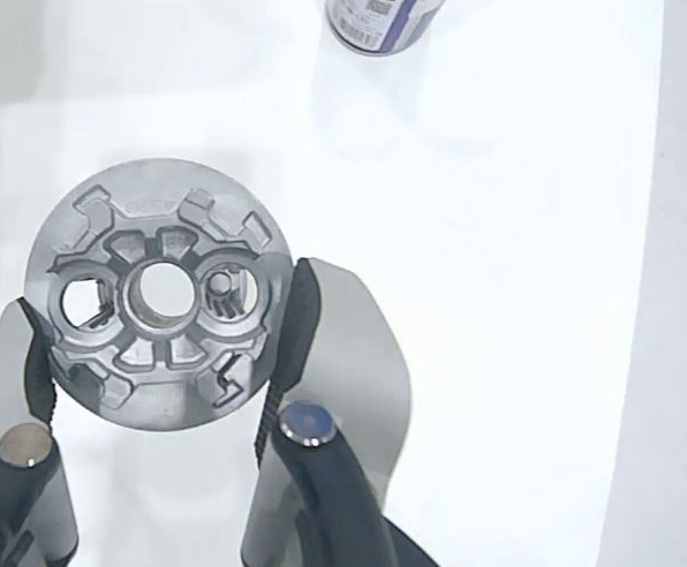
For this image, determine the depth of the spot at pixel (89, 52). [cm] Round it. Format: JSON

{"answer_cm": 24}

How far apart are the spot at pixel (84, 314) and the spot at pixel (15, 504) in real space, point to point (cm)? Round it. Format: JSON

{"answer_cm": 4}

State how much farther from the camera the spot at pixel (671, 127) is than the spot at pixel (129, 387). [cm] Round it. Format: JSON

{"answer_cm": 80}

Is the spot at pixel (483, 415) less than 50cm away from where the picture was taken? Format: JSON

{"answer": true}

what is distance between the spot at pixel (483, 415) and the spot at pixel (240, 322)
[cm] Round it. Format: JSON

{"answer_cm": 19}

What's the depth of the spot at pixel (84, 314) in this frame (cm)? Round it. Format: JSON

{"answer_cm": 10}

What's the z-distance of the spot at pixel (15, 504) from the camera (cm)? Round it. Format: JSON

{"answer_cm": 7}

